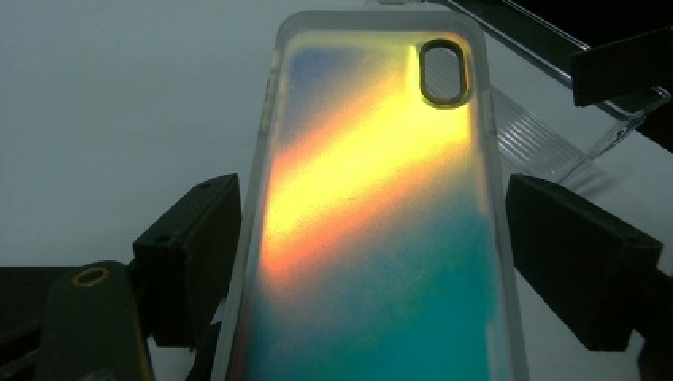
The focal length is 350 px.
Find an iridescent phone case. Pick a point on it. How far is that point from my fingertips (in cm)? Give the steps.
Where the fingertips would meet: at (367, 196), depth: about 11.2 cm
Iridescent phone case: at (375, 299), depth: about 8.1 cm
Ahead = object depth - fingertip depth = 8.1 - 11.2 = -3.1 cm
Right of the fingertips: about -0.1 cm
Down from the fingertips: about 2.4 cm
Total distance = sqrt(ahead^2 + right^2 + down^2) = sqrt((-3.1)^2 + (-0.1)^2 + 2.4^2) = 3.9 cm
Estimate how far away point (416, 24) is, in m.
0.107
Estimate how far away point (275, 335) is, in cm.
8.0
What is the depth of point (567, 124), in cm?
33.8
